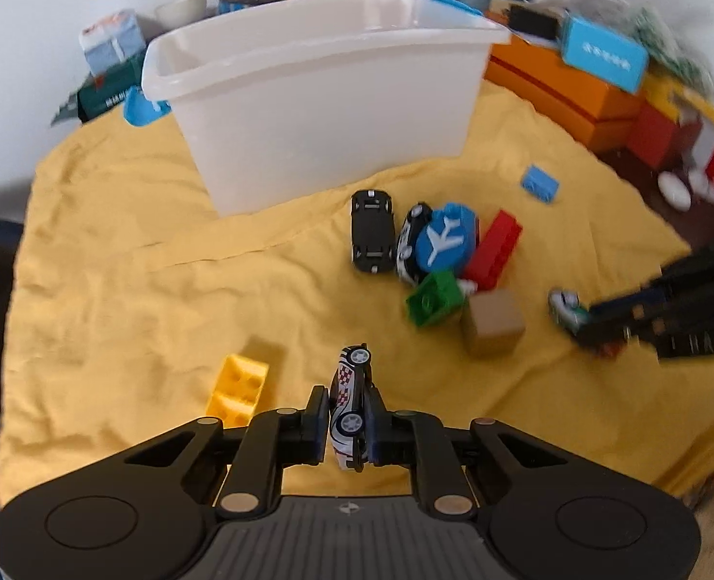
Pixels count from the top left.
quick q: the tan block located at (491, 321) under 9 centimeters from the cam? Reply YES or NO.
NO
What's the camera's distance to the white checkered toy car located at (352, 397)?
about 13.3 centimeters
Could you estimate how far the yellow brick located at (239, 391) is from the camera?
about 17.9 centimeters
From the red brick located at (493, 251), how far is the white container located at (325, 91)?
about 15.3 centimeters
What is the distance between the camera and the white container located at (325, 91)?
about 21.4 centimeters
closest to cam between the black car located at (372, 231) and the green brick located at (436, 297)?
the green brick
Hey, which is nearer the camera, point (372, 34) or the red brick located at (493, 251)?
point (372, 34)
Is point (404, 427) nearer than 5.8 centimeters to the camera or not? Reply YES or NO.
NO
